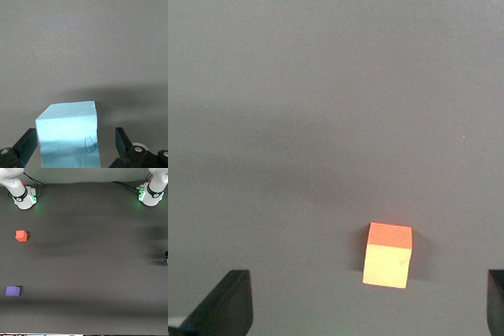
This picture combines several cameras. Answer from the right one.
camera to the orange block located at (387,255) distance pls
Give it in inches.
21.2 inches.
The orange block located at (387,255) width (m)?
0.063 meters.
